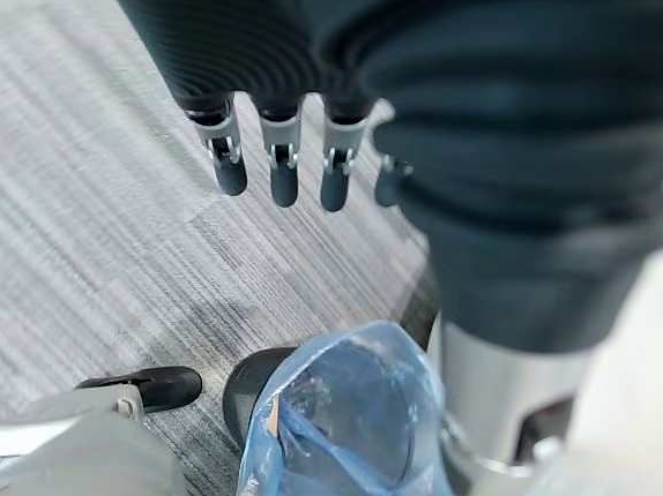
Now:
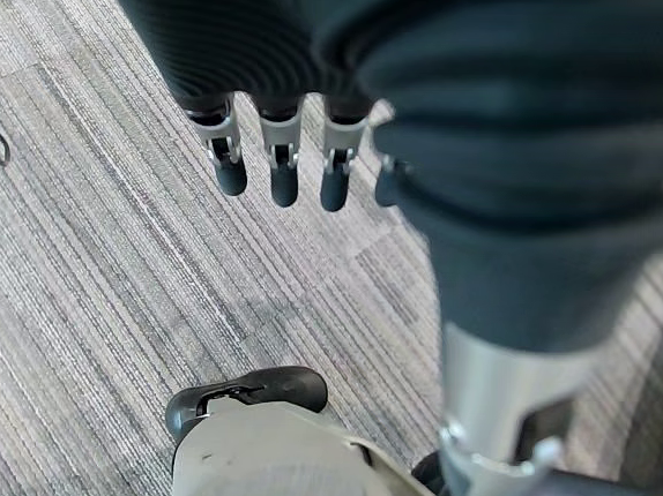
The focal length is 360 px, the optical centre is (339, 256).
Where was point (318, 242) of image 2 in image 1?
[159, 211]
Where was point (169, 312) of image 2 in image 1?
[25, 276]
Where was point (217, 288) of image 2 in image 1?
[69, 254]
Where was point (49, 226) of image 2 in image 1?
out of view
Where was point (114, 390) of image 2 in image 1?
out of view
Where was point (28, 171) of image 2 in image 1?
out of view
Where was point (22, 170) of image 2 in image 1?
out of view
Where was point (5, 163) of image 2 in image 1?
out of view
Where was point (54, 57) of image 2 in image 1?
out of view
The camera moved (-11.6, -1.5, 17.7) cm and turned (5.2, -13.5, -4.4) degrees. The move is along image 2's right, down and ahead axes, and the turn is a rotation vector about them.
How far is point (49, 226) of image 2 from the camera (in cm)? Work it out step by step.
Same point in image 1: out of view, so can't triangulate
Depth by eye ≈ 42.1 cm
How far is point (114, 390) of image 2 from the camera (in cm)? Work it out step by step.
Same point in image 1: out of view, so can't triangulate
Depth by eye ≈ 39.5 cm
